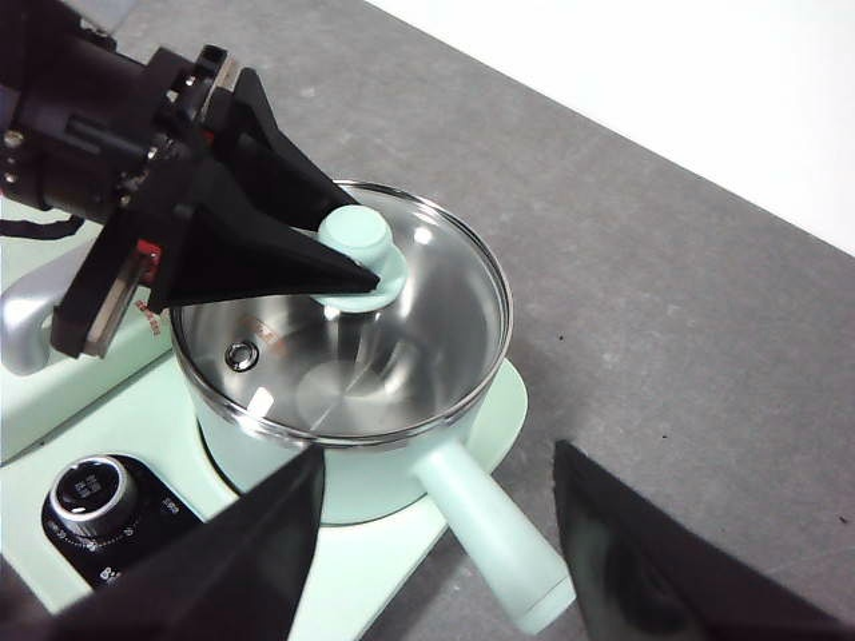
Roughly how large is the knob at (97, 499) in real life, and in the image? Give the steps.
Actual span: about 3.7 cm
Endpoints: (67, 469), (123, 525)
Apparent span = sqrt((123 - 67)^2 + (525 - 469)^2) = 79 px
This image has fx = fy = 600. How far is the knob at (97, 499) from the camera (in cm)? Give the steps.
Distance from the camera = focal length * actual span / apparent span = 600 * 3.7 / 79 = 28.1 cm
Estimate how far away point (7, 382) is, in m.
0.29
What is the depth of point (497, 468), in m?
0.40
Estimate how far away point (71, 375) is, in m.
0.30
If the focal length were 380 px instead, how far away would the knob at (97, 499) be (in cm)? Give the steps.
Distance from the camera = focal length * actual span / apparent span = 380 * 3.7 / 79 = 17.8 cm
